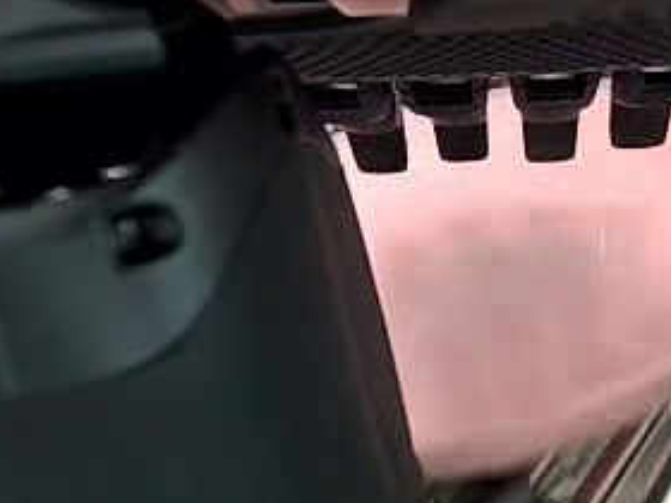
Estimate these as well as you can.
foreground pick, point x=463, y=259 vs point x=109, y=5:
point x=109, y=5
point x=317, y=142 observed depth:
6.4 centimeters
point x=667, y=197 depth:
19.9 centimeters
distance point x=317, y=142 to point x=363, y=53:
1.5 centimeters
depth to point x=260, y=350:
5.6 centimeters
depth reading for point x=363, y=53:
7.4 centimeters
